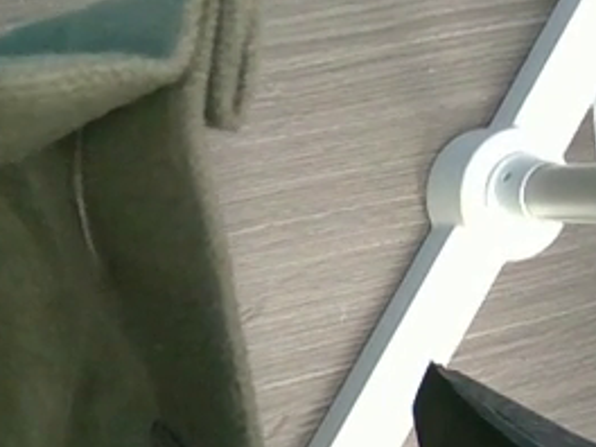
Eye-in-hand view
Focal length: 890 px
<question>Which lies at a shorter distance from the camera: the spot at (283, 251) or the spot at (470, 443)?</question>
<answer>the spot at (470, 443)</answer>
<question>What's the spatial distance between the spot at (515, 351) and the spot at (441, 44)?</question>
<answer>0.147 m</answer>
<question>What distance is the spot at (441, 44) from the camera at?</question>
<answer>0.410 m</answer>
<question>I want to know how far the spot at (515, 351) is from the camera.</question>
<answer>0.433 m</answer>
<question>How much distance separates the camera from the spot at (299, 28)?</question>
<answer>0.382 m</answer>
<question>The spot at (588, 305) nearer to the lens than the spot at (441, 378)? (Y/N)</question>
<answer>N</answer>
